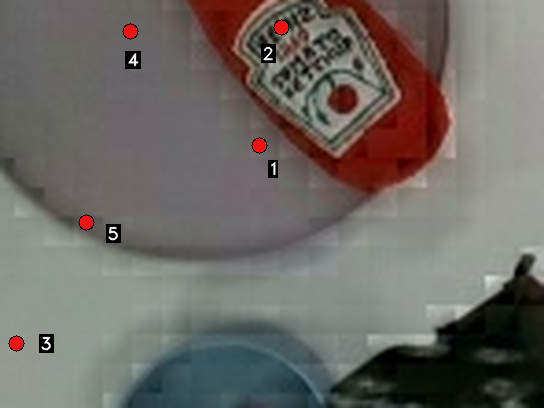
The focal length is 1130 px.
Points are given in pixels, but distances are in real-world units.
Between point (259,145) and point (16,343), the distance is 15.9 cm.
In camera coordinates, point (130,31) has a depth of 57.5 cm.
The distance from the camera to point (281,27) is 51.8 cm.
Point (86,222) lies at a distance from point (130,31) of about 9.8 cm.
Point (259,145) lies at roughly 57.9 cm from the camera.
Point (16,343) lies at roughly 61.4 cm from the camera.
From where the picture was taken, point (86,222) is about 59.5 cm away.
